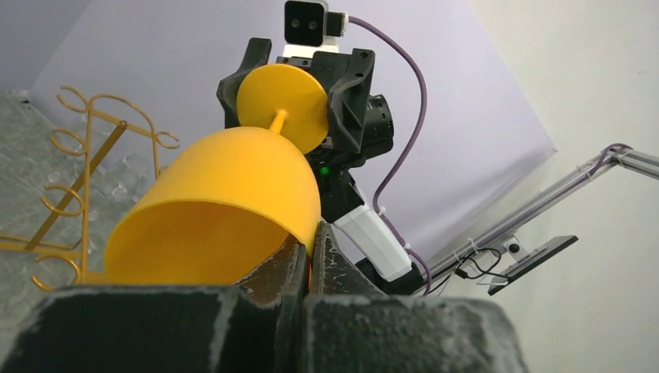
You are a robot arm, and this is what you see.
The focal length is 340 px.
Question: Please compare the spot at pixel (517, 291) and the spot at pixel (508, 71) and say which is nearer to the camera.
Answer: The spot at pixel (508, 71).

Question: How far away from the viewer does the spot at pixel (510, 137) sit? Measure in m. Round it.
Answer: Around 0.86 m.

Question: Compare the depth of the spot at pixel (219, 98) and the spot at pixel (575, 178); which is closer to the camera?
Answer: The spot at pixel (219, 98).

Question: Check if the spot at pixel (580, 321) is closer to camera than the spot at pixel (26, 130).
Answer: No.

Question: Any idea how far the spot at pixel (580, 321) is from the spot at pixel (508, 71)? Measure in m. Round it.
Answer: Around 0.94 m.

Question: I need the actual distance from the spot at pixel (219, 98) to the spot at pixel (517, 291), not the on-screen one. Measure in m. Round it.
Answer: Around 1.19 m.

